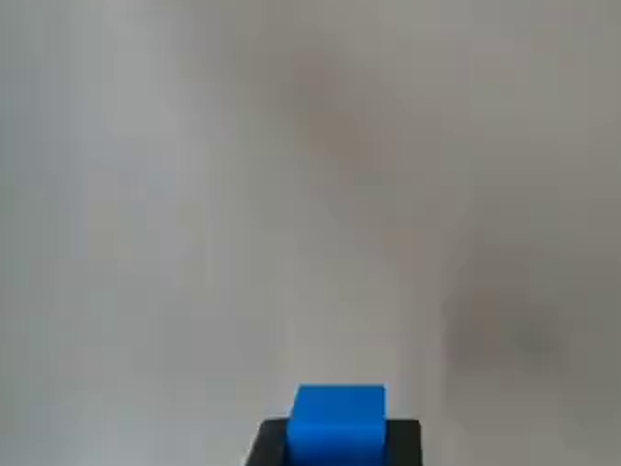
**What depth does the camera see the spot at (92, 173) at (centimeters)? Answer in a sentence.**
Seen from the camera, the spot at (92, 173) lies at a depth of 25.0 cm.

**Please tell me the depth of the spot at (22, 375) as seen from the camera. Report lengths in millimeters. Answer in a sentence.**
In this image, the depth of the spot at (22, 375) is roughly 242 mm.

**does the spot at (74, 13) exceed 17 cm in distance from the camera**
Yes.

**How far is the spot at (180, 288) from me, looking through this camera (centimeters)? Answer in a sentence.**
The z-distance from the camera to the spot at (180, 288) is 23.5 cm.

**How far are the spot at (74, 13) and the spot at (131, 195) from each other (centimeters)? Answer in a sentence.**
The direct distance between the spot at (74, 13) and the spot at (131, 195) works out to 7.4 cm.

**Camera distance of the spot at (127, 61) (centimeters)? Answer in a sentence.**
The camera sees the spot at (127, 61) at a depth of 25.5 cm.

